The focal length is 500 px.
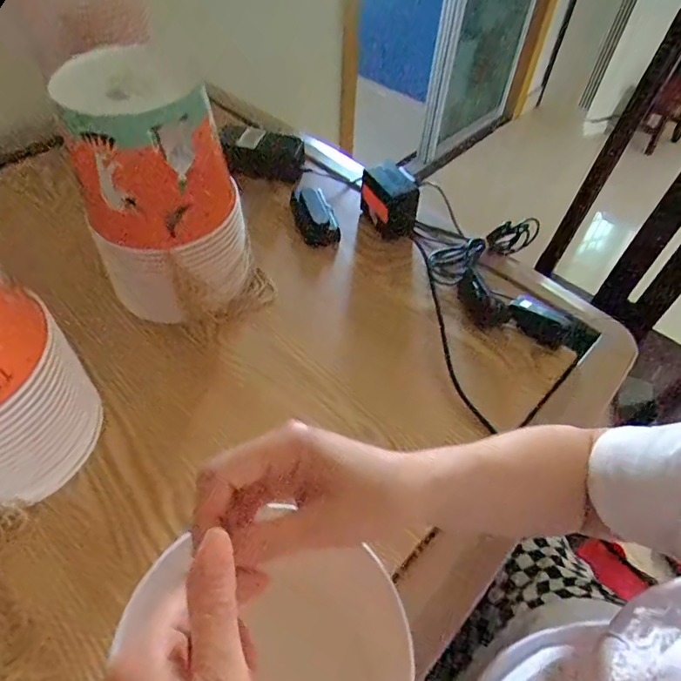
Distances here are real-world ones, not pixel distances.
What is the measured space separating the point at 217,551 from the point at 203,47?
4.993 ft

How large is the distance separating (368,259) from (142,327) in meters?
0.305

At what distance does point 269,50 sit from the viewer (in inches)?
62.21

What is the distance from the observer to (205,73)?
5.165 feet

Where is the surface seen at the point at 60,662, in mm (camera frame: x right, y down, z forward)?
(-212, 243, 375)

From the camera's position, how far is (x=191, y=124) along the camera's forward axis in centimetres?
44.3

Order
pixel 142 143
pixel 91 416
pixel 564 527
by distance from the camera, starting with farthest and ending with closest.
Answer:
pixel 91 416
pixel 142 143
pixel 564 527

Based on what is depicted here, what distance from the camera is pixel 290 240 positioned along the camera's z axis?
68.7 centimetres

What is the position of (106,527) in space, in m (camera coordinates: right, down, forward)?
(-0.206, 0.165, 0.437)

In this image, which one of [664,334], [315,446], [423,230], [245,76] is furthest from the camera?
[245,76]

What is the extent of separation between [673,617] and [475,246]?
470 mm

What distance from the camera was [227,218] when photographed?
54.8 cm

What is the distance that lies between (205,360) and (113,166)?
217 mm

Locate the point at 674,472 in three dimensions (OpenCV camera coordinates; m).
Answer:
(0.205, 0.081, 0.305)

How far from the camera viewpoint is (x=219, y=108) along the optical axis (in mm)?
859

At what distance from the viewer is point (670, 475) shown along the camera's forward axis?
1.006ft

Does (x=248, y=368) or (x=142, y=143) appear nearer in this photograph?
(x=142, y=143)

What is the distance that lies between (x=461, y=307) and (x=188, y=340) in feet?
1.086

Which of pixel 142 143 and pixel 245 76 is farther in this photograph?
pixel 245 76

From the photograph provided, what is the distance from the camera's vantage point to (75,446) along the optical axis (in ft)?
1.525

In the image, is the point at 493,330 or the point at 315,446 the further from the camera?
the point at 493,330

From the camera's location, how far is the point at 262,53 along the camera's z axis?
1602 mm

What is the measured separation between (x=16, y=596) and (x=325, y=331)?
38.2 cm
